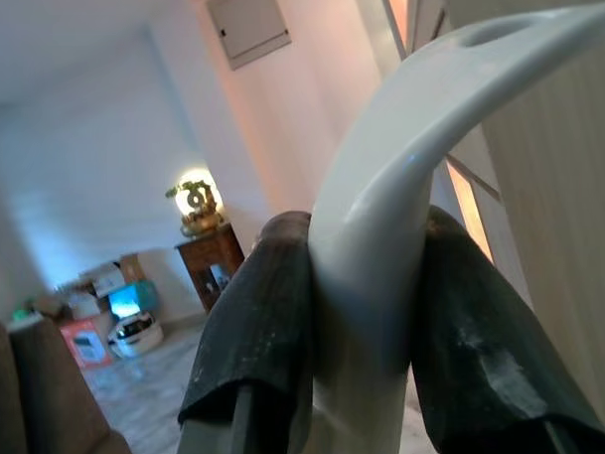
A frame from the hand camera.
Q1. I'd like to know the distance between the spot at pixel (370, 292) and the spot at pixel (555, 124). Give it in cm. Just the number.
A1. 63.1

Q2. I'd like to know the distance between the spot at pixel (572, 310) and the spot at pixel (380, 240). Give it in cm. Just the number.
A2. 72.6

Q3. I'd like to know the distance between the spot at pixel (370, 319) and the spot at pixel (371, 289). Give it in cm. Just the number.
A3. 0.6

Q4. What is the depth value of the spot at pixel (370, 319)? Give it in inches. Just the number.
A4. 2.7

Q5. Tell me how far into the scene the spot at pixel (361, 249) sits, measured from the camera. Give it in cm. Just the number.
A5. 6.3

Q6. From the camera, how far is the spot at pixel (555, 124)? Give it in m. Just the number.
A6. 0.563

